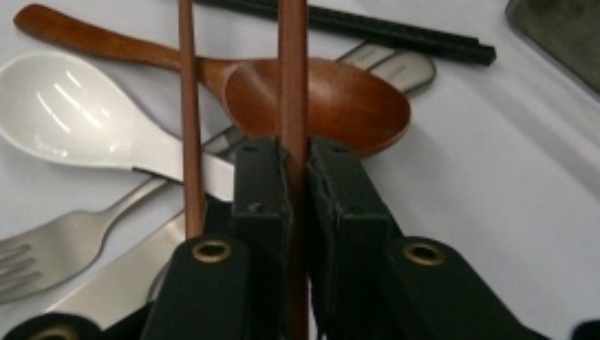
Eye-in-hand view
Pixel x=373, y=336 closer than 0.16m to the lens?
Yes

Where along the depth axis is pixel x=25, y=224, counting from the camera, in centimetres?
Close to 16.7cm.

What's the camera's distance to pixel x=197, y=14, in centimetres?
Depth: 21.0cm.

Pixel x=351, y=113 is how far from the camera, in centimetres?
I'd say 15.9cm.

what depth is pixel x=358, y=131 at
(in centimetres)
Depth: 15.6cm.

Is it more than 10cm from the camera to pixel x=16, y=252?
Yes

